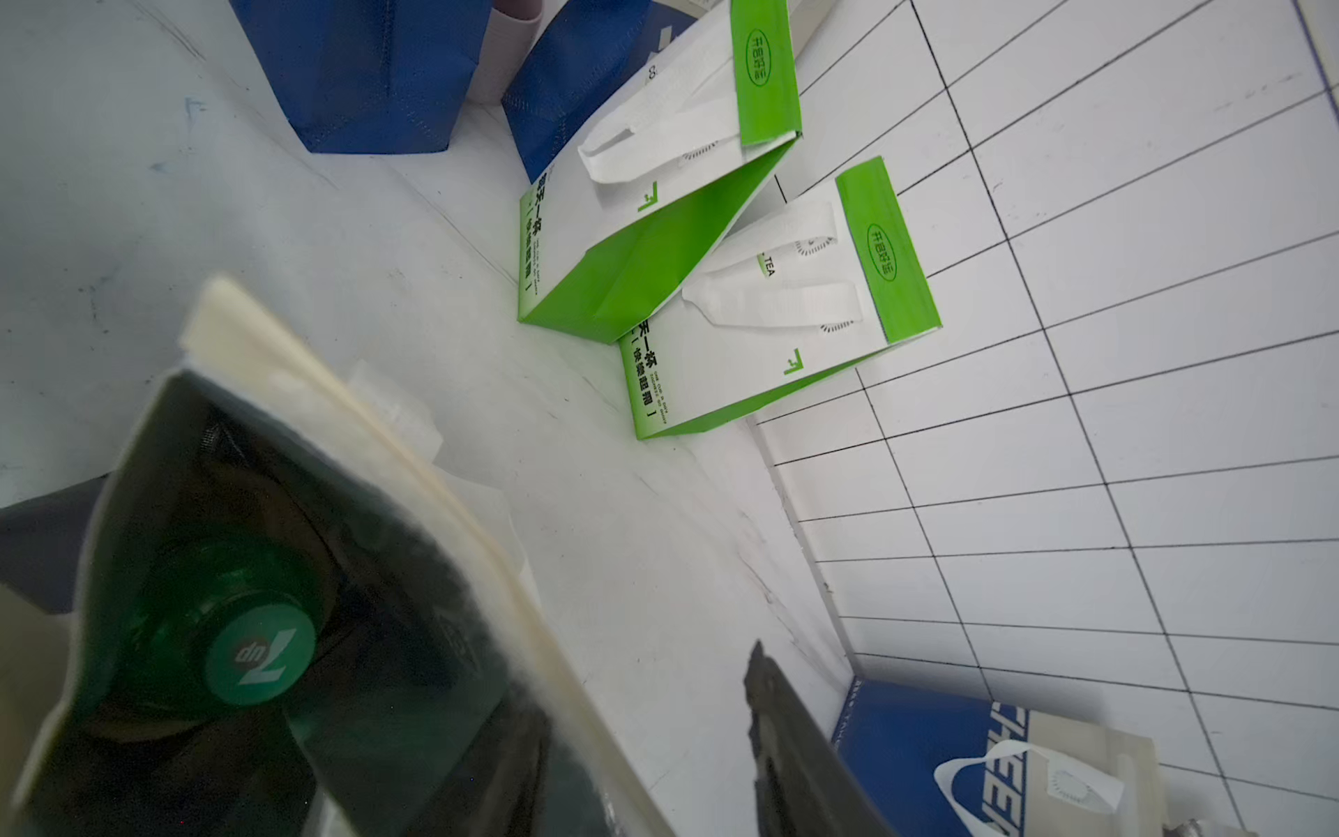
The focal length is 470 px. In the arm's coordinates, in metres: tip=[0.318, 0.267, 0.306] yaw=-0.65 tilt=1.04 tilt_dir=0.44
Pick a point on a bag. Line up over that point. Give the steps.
Bag: at (811, 291)
Spot straight below the gripper: (378, 650)
Gap right in the picture ≈ 0.185 m
Gap up in the picture ≈ 0.216 m
Picture right, in the arm's axes = (cos(yaw), sin(yaw)) = (cos(-0.65), sin(-0.65)) = (0.796, -0.605)
Picture up, in the arm's axes = (-sin(yaw), cos(yaw)) = (0.605, 0.796)
Move = gap right × picture right + gap up × picture up = 0.185 × (0.796, -0.605) + 0.216 × (0.605, 0.796) = (0.278, 0.060) m
Target = tip + move = (0.318, 0.267) + (0.278, 0.060) = (0.596, 0.327) m
Length of the move = √(0.278² + 0.060²) = 0.284 m
Lined up before moving (within 0.02 m)? 0.284 ≥ 0.02, so no
